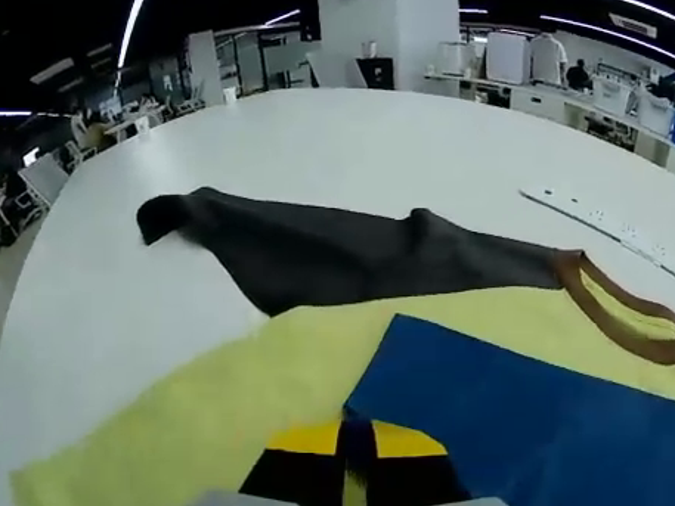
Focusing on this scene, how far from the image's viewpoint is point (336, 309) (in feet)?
0.593

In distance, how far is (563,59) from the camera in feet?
8.707

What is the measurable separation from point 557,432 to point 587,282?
12.2 centimetres

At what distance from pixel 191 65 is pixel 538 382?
6.514 m

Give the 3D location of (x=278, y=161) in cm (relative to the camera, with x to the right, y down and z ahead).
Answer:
(-8.5, -13.2, 42.7)

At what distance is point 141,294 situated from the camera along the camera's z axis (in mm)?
215

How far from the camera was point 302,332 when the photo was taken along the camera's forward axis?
16.8 cm

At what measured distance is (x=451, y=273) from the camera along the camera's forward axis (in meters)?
0.195

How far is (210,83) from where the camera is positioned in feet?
16.381

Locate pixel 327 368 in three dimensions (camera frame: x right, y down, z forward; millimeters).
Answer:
(-5, 58, 148)

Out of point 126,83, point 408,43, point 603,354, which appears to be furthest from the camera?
point 126,83

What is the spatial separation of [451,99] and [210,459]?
1.022m

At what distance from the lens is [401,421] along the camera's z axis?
119 millimetres

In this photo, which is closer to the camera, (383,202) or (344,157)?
(383,202)

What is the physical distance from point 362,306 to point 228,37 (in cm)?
677.4

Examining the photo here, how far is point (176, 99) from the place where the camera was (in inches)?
194.14

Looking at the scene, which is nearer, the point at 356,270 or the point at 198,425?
the point at 198,425

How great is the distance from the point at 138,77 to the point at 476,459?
261.49 inches

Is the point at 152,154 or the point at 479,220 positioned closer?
the point at 479,220

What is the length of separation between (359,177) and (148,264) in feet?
0.788

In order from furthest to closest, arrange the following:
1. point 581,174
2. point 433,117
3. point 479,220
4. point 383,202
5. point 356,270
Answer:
1. point 433,117
2. point 581,174
3. point 383,202
4. point 479,220
5. point 356,270

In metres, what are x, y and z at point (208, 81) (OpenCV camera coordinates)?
(-2.477, -3.322, 4.970)

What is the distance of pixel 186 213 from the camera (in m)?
0.267
